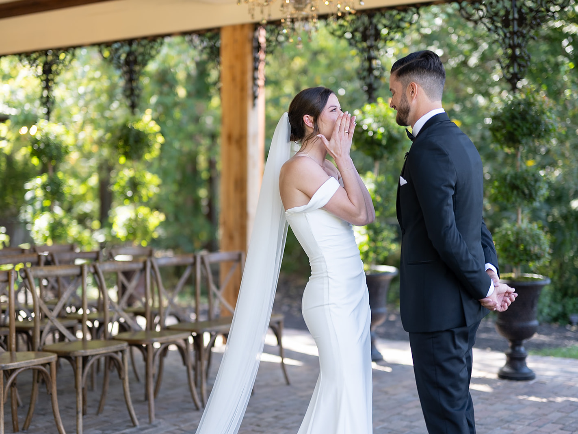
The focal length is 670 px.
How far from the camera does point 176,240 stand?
13.5 m

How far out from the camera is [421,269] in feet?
9.19

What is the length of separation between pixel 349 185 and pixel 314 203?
0.18 metres

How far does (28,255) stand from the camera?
5.47 m

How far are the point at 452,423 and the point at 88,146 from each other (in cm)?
1106

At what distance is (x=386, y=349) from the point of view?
711 centimetres

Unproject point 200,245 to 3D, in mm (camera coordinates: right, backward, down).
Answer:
(-1882, -14171, 595)

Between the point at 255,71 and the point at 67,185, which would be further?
the point at 67,185

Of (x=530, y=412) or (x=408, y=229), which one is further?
(x=530, y=412)

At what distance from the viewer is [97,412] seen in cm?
492

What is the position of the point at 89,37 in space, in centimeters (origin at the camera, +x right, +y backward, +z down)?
(-250, -835, -225)

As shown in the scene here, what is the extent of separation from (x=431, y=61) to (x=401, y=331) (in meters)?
6.05

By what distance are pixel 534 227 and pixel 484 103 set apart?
4204mm

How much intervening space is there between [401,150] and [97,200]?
1038 centimetres

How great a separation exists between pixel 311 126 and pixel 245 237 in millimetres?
4024

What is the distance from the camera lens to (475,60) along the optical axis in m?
9.81

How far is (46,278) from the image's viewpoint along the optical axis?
4.89 m

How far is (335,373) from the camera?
3192 millimetres

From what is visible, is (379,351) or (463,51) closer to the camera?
(379,351)

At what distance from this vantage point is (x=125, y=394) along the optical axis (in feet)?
14.8

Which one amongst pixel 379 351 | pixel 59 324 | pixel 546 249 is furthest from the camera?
pixel 379 351

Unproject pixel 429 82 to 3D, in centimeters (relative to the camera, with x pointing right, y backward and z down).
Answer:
(59, -280, -56)

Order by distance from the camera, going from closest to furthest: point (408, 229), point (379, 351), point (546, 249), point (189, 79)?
point (408, 229) → point (546, 249) → point (379, 351) → point (189, 79)
